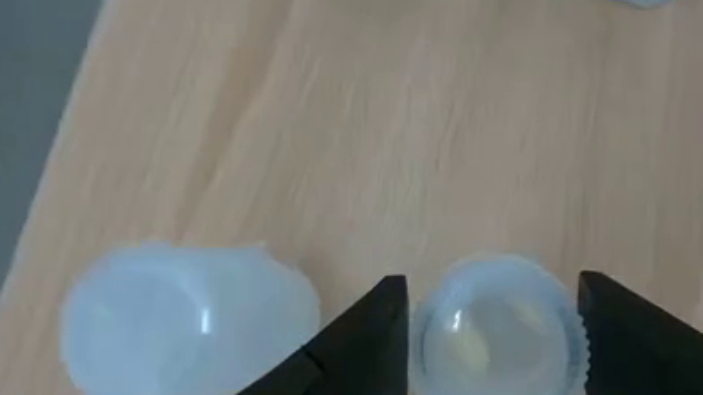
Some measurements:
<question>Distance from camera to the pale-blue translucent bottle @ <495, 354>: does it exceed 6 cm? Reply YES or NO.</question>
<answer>YES</answer>
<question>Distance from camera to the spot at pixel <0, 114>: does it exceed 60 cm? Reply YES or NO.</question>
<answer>YES</answer>
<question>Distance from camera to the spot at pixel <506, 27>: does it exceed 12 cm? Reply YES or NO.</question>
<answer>YES</answer>
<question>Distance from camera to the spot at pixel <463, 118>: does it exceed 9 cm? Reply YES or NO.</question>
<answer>YES</answer>
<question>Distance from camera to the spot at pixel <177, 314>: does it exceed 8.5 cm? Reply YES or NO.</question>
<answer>YES</answer>
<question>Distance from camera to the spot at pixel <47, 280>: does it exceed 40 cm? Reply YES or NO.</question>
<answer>NO</answer>
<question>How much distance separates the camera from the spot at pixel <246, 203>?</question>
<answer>17.4 cm</answer>
